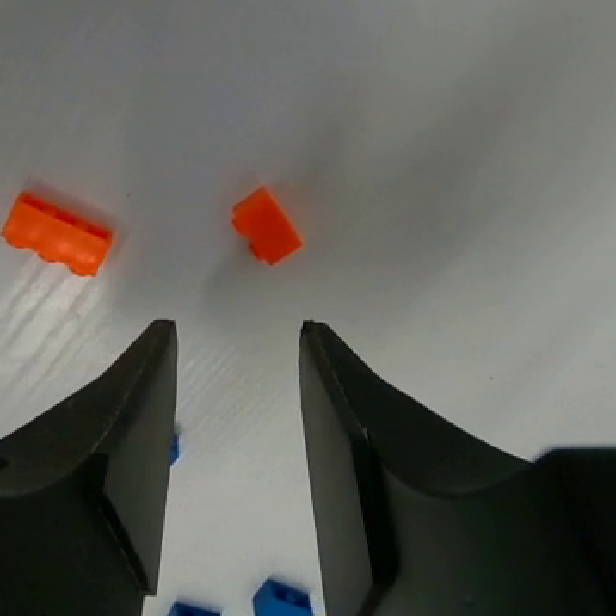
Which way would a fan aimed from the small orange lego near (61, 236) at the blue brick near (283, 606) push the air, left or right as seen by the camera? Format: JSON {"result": "right"}
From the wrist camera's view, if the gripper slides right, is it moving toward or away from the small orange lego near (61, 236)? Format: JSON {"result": "away from"}
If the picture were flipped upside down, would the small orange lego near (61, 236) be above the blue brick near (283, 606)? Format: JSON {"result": "no"}
